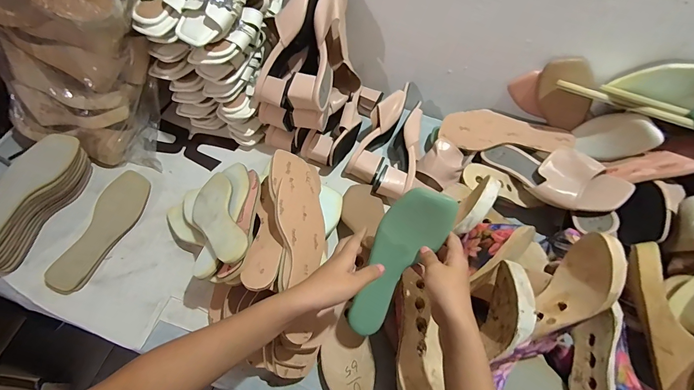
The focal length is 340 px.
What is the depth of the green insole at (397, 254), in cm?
47.3
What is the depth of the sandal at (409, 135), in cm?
69.7
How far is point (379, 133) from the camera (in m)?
0.675
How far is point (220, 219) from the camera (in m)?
0.541
